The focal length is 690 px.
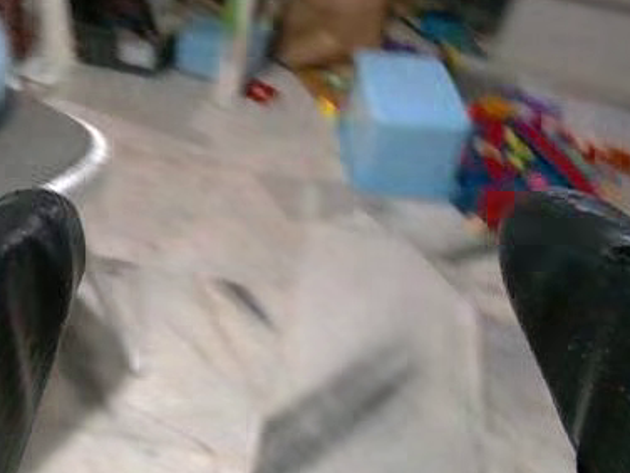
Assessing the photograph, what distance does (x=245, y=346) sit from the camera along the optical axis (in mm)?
1085

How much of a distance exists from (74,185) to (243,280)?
536 millimetres

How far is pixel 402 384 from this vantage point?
109.9 centimetres

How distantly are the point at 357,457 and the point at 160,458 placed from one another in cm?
27.7

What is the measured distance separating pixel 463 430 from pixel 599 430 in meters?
1.034

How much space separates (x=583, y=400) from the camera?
3.30 inches

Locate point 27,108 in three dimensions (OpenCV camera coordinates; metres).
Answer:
(-0.332, -0.147, 0.751)

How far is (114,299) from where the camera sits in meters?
1.094

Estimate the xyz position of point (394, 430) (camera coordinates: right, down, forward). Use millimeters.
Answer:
(114, 284, 1036)

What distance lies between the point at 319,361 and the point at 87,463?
38.0cm

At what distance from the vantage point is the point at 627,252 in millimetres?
80

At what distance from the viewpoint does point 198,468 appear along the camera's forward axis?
0.925 m

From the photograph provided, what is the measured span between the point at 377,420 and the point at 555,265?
991mm

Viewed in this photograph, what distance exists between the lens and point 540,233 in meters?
0.096

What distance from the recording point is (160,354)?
1038mm

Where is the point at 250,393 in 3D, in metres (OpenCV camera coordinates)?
(-0.099, 0.233, 1.026)

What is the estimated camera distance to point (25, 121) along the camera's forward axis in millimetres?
733
